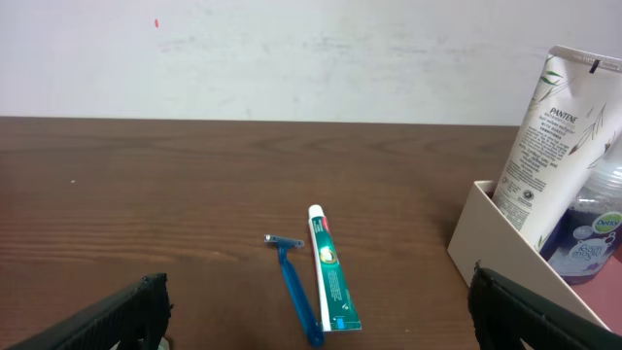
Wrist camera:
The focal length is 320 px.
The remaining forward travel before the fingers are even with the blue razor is 104 millimetres.
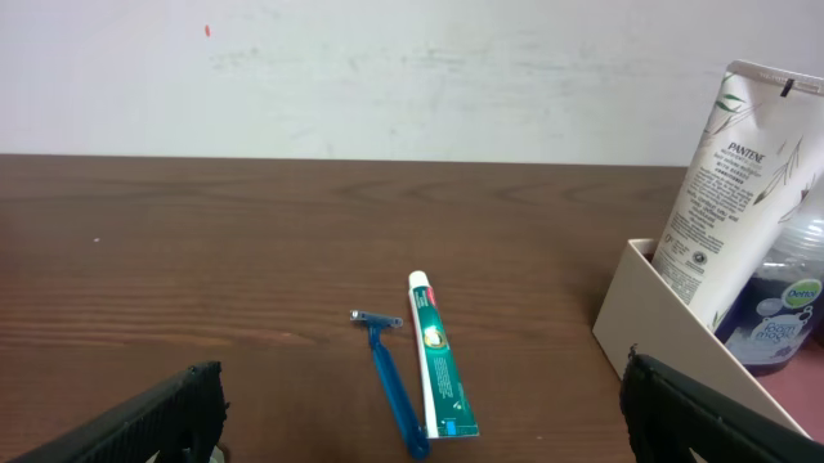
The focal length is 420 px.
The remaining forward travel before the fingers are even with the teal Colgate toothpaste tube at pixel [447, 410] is 117 millimetres.
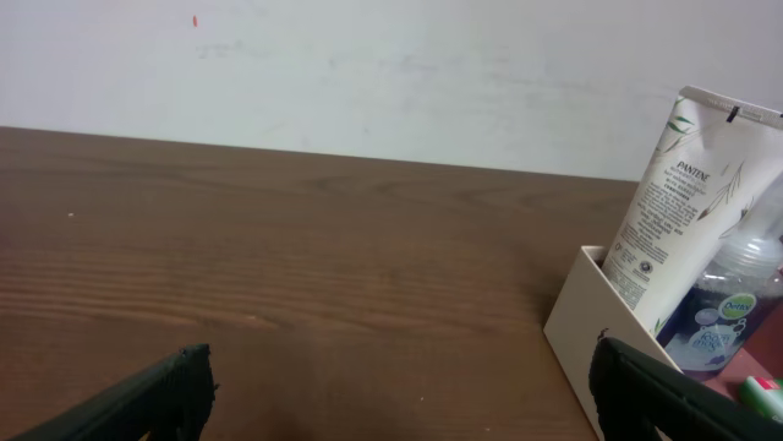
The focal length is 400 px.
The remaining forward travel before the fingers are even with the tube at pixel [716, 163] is 138 millimetres.
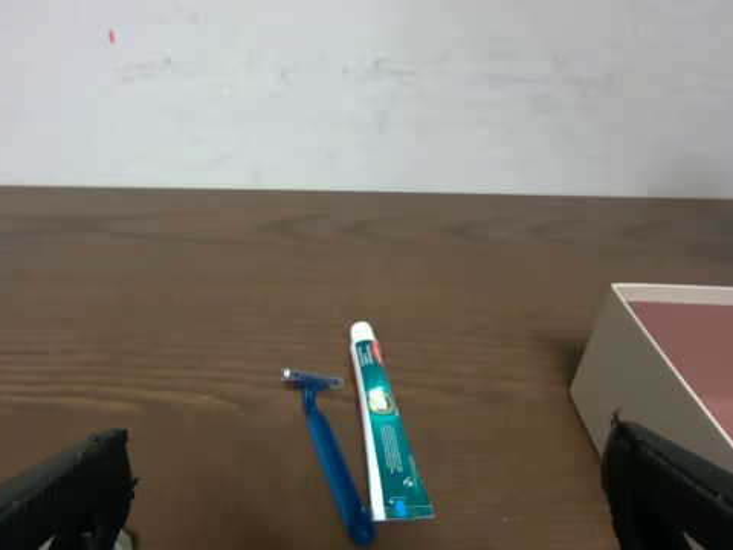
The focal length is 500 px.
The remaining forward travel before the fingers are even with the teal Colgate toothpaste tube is 112 millimetres.
